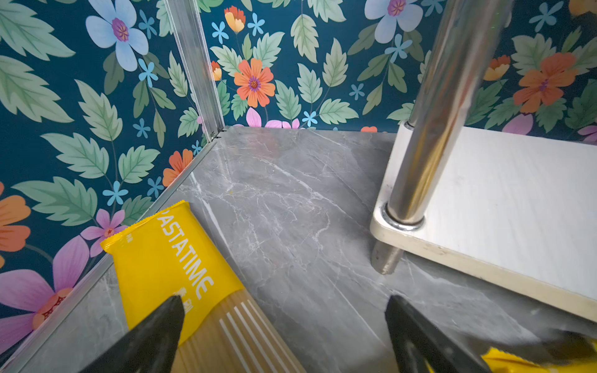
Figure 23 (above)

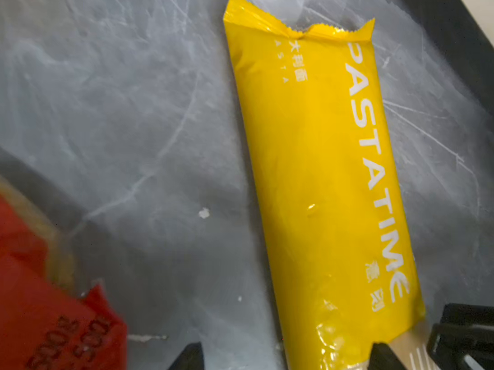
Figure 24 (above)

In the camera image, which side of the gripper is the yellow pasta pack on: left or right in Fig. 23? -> left
